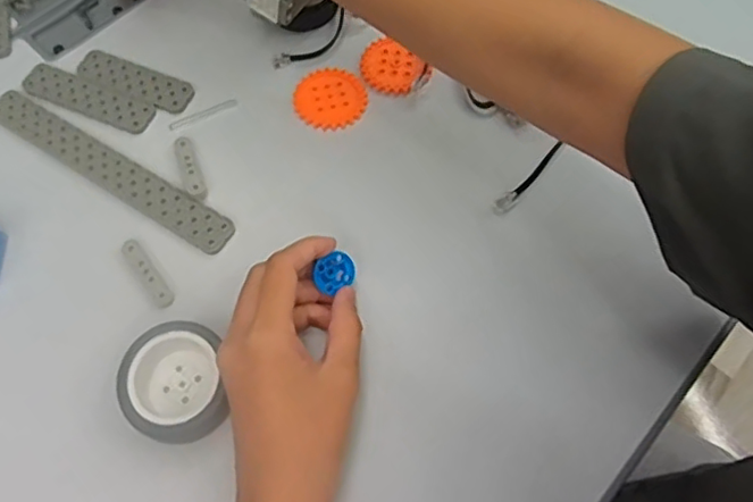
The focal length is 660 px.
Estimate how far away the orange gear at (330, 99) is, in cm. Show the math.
Edge pixels: (292, 99), (368, 99)
True span ~ 5.3 cm
Apparent span = 368 - 292 = 76 px
Distance = focal length * true span / apparent span = 660 * 5.3 / 76 = 46.0 cm
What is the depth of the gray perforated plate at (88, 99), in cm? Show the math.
Edge pixels: (27, 75), (151, 122)
True span ~ 9.4 cm
Apparent span = sqrt((151 - 27)**2 + (122 - 75)**2) = 133 px
Distance = focal length * true span / apparent span = 660 * 9.4 / 133 = 46.6 cm
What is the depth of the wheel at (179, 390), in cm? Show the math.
Edge pixels: (173, 321), (173, 444)
True span ~ 6.6 cm
Apparent span = 444 - 321 = 123 px
Distance = focal length * true span / apparent span = 660 * 6.6 / 123 = 35.4 cm
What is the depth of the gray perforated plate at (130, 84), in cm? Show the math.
Edge pixels: (81, 61), (190, 102)
True span ~ 8.4 cm
Apparent span = sqrt((190 - 81)**2 + (102 - 61)**2) = 116 px
Distance = focal length * true span / apparent span = 660 * 8.4 / 116 = 47.8 cm
